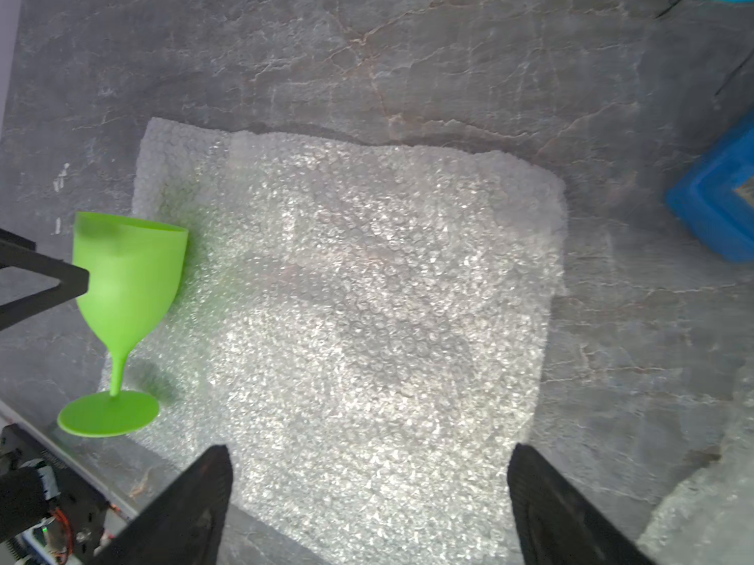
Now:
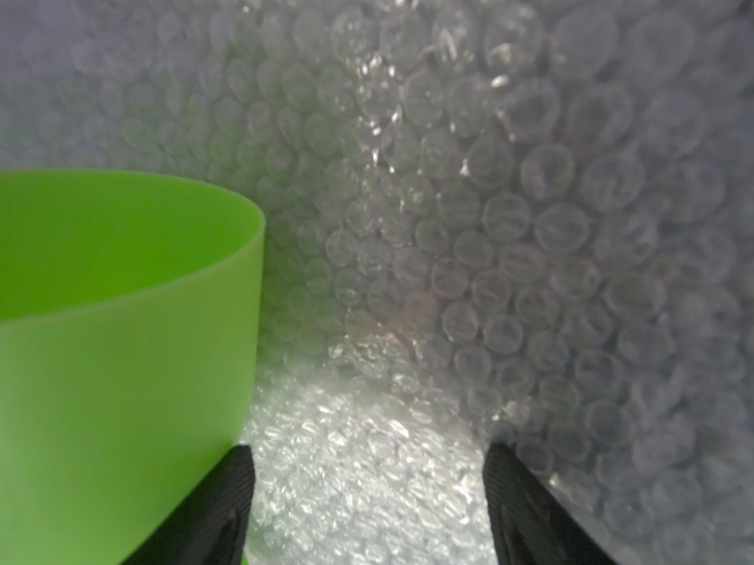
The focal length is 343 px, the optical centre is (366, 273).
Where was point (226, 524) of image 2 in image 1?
on the gripper
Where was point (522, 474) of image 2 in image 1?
on the gripper
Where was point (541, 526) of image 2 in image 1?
on the gripper
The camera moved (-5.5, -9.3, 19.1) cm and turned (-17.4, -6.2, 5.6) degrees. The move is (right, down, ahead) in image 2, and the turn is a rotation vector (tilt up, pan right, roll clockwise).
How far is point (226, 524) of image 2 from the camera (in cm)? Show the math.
Same point in image 1: it moves with the camera, so can't triangulate
Estimated depth ≈ 8.0 cm
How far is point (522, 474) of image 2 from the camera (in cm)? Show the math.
Same point in image 1: it moves with the camera, so can't triangulate
Estimated depth ≈ 8.1 cm
